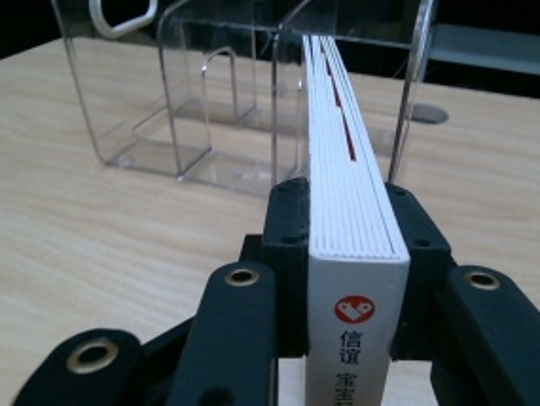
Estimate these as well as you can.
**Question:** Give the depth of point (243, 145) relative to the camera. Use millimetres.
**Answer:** Close to 379mm.

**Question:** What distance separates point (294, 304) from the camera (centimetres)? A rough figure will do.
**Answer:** Its depth is about 8cm.

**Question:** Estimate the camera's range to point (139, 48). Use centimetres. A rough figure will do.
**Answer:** The camera is 37cm from point (139, 48).

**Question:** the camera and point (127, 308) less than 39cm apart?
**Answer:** yes

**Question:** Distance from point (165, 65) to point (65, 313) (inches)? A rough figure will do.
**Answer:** I get 6in.

